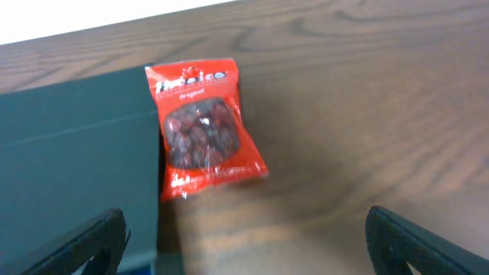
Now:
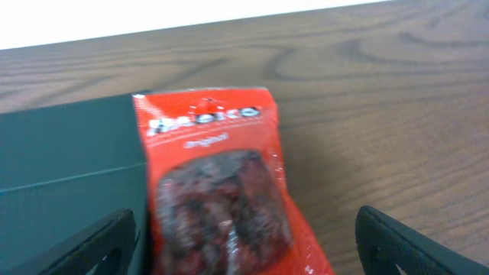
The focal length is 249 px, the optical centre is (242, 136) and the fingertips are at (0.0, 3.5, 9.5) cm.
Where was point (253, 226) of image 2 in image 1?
[219, 140]
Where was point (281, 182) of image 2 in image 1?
[237, 116]
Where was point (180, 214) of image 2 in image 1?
[178, 135]
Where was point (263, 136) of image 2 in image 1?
[227, 89]
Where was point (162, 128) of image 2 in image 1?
[164, 88]
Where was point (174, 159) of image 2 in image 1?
[173, 105]
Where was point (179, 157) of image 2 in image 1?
[176, 104]
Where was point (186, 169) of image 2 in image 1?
[180, 110]
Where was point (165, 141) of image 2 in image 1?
[167, 95]
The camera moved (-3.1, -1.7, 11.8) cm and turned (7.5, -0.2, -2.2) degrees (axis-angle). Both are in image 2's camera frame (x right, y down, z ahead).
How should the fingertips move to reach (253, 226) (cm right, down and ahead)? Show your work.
Same point in image 1: (219, 140)
Lens distortion: small
Corrected for the turn = (219, 140) rotated by (-7.5, 0.2, 2.2) degrees = (219, 172)
Parallax in y = 172 - 226 = -54 px
Pixels from centre = 172 - 136 = 36 px
Depth = (focal length * move down - pixels from centre * move ahead) / parallax = (249 * (-1.7) - 36 * 11.8) / (-54) = (-423.3 - 424.8) / (-54) = -848.1 / (-54) = 15.7 cm
Right of the camera = (x - centre x) * depth / focal length = (253 - 242) * 15.7 / 249 = 0.7 cm
Down from the camera = (y - centre y) * depth / focal length = (226 - 136) * 15.7 / 249 = 5.7 cm
From the fingertips = (right, down, depth) - fingertips = (0.7, 5.7, 15.7) - (0.0, 3.5, 9.5) = (0.7, 2.2, 6.2) cm
Would the fingertips close on that exact spot? no
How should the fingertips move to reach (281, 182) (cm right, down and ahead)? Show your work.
Same point in image 1: (237, 116)
Lens distortion: small
Corrected for the turn = (237, 116) rotated by (-7.5, 0.2, 2.2) degrees = (238, 148)
Parallax in x = 238 - 281 = -43 px
Pixels from centre = 238 - 242 = -4 px
Depth = (focal length * move right - pixels from centre * move ahead) / parallax = (249 * (-3.1) - (-4) * 11.8) / (-43) = (-771.9 - (-47.2)) / (-43) = -724.7 / (-43) = 16.9 cm
Right of the camera = (x - centre x) * depth / focal length = (281 - 242) * 16.9 / 249 = 2.6 cm
Down from the camera = (y - centre y) * depth / focal length = (182 - 136) * 16.9 / 249 = 3.1 cm
From the fingertips = (right, down, depth) - fingertips = (2.6, 3.1, 16.9) - (0.0, 3.5, 9.5) = (2.6, -0.4, 7.4) cm
Would the fingertips close on that exact spot? no
